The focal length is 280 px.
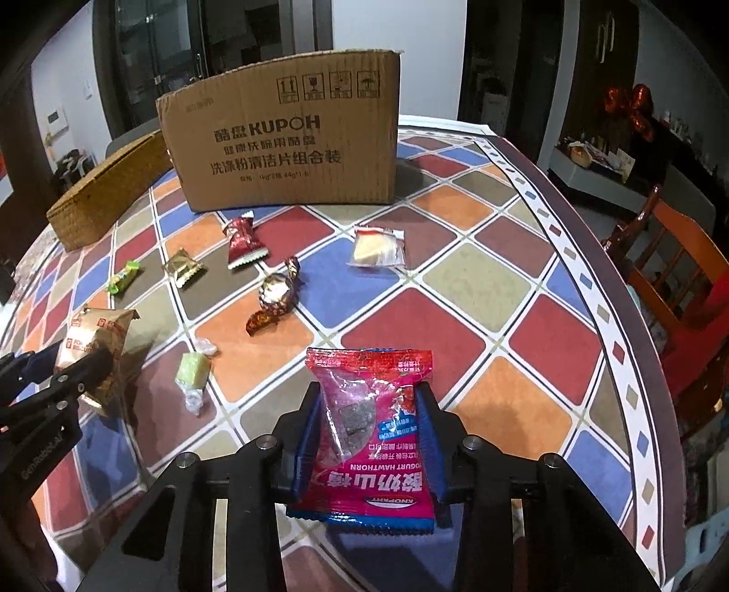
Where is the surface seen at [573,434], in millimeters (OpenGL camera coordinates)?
(123, -72, -124)

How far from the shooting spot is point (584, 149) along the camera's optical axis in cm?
134.8

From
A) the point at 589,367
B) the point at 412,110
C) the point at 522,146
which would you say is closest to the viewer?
the point at 589,367

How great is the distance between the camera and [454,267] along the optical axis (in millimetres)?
207

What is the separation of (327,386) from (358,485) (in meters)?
0.043

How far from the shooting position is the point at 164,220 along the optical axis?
0.275m

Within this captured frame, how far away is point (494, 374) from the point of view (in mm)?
152

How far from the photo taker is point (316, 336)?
0.170 meters

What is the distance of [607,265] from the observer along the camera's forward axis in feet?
0.701

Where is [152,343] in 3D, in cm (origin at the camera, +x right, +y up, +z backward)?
(-16.3, -2.3, -16.5)

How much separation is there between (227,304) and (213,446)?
10.2 cm

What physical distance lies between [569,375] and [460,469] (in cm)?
13.7

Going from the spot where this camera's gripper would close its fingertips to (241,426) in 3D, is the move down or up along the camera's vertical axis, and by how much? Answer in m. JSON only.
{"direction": "down", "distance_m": 0.026}

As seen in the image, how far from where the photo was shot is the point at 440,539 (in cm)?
9.8

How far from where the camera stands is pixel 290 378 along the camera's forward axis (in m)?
0.153

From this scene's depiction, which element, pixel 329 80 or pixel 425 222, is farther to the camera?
pixel 425 222

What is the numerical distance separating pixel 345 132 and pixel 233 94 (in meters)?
0.107

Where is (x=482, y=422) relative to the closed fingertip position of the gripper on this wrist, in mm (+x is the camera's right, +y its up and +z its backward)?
(60, -23, -6)

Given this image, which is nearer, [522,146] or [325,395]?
[325,395]

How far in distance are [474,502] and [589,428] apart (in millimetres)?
140

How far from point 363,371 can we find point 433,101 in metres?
1.428

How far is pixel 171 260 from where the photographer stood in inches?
8.49

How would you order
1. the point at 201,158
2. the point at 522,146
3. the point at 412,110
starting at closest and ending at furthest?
the point at 201,158, the point at 412,110, the point at 522,146

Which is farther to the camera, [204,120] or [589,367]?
[204,120]

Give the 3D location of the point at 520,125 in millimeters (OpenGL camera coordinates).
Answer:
(1684, 2095, -2274)

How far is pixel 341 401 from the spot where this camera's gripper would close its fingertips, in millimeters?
26

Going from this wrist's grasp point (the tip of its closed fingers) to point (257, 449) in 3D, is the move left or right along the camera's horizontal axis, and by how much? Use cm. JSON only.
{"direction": "left", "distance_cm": 3.1}
